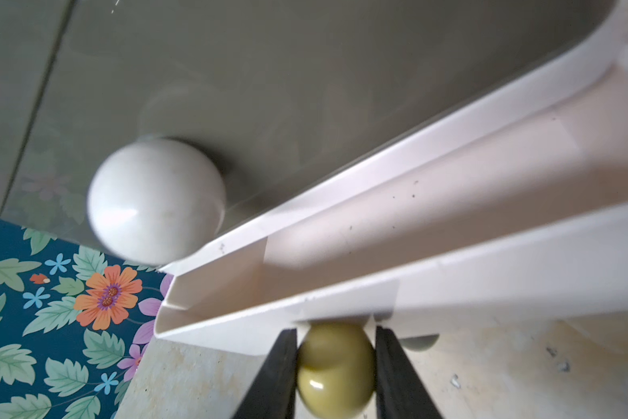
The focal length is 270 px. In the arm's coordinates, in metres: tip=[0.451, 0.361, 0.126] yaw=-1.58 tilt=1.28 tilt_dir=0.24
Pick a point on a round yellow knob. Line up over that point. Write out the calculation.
Round yellow knob: pixel (335, 389)
Spot straight below the gripper: (330, 343)
Offset right in the image ≈ 0.007 m
Offset up in the image ≈ -0.014 m
Image right, in the arm's axes = (cos(yaw), sin(yaw)) = (cos(-1.58), sin(-1.58)) = (-0.009, -1.000)
Image up, in the arm's axes = (-sin(yaw), cos(yaw)) = (1.000, -0.009)
Move = offset right * image right + offset up * image up = 0.007 * (-0.009, -1.000) + (-0.014) * (1.000, -0.009) = (-0.014, -0.007) m
Target = tip + move = (0.451, 0.361) + (-0.014, -0.007) = (0.437, 0.354) m
Distance to move = sqrt((-0.014)^2 + (-0.007)^2) = 0.016 m
Lined up already (within 0.02 m)? 0.016 < 0.02, so yes
